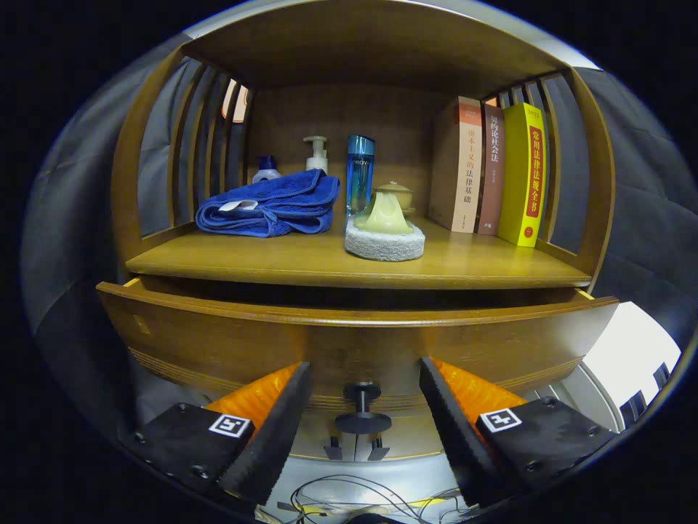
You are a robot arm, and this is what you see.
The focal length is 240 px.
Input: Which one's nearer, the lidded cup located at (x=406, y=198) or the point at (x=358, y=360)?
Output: The point at (x=358, y=360) is closer to the camera.
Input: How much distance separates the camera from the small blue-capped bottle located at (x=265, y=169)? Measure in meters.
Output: Looks like 0.437 m.
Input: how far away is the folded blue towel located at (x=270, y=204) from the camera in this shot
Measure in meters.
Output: 0.276 m, roughly.
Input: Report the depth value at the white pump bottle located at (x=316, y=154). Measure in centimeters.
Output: I'd say 43.9 cm.
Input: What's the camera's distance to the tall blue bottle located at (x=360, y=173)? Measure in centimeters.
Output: Estimated at 42.8 cm.
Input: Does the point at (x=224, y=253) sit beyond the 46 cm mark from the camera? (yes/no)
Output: No
